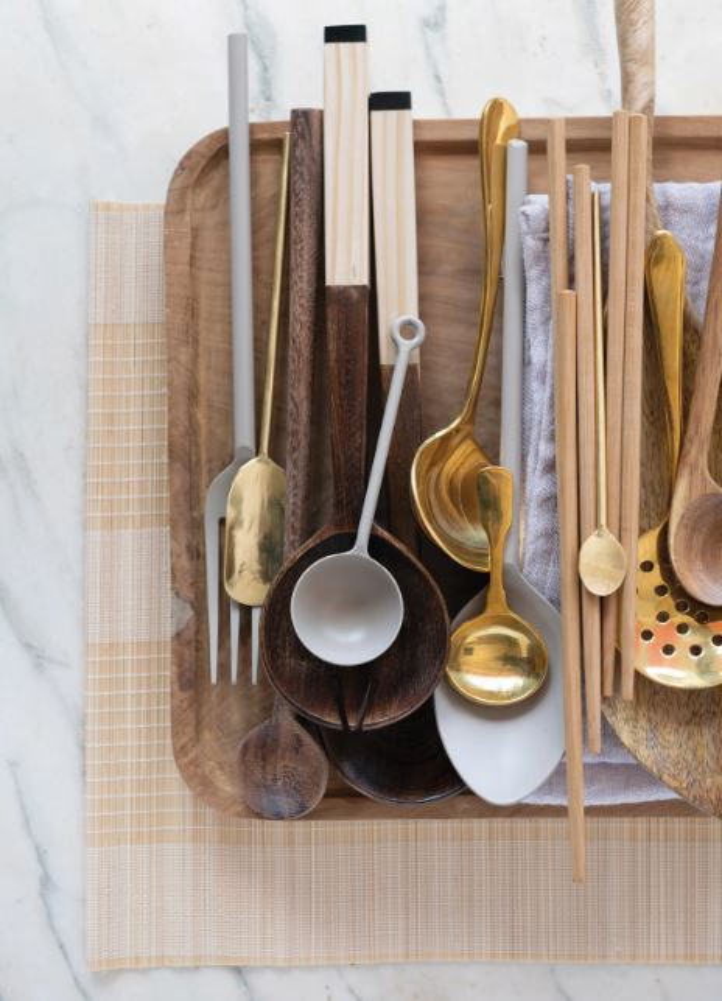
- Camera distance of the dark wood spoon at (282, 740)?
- ~0.710 metres
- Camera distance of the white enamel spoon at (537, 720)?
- ~0.704 metres
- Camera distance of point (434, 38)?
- ~0.780 metres
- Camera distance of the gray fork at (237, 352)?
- ~0.715 metres
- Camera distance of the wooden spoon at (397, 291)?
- ~0.703 metres
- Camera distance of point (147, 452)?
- ~0.759 metres
